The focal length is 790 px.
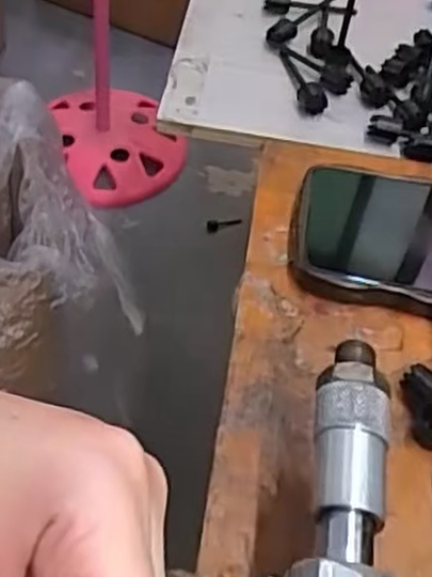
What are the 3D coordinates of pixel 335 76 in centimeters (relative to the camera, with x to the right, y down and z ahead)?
(7.3, -12.9, 48.1)

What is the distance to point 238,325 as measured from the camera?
0.375 m

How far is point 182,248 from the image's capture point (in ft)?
4.390

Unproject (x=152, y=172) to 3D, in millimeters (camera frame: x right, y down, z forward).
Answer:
(-115, -208, 1415)

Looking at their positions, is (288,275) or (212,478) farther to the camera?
(288,275)

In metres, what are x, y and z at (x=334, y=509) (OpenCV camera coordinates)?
(0.034, 0.064, 0.252)

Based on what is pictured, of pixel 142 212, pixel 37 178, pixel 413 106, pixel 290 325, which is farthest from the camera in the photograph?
pixel 142 212

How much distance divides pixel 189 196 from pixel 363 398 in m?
1.153

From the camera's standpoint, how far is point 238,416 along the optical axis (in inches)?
13.66

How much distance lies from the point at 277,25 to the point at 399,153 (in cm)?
12.4

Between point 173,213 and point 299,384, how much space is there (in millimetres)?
1041

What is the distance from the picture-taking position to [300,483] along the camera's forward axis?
1.082ft

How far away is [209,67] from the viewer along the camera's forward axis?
49.6 cm

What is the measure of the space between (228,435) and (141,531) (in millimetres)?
179

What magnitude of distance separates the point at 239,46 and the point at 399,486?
11.48 inches

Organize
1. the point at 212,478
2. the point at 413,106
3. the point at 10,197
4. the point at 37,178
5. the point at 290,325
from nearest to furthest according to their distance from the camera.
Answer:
1. the point at 212,478
2. the point at 290,325
3. the point at 413,106
4. the point at 37,178
5. the point at 10,197

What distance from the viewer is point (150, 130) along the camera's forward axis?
1439mm

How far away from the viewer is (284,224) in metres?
0.413

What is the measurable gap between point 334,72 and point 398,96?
0.133 ft

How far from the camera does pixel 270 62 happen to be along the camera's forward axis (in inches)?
19.65

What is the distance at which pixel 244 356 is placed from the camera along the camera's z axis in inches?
14.33

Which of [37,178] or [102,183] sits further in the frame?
[102,183]
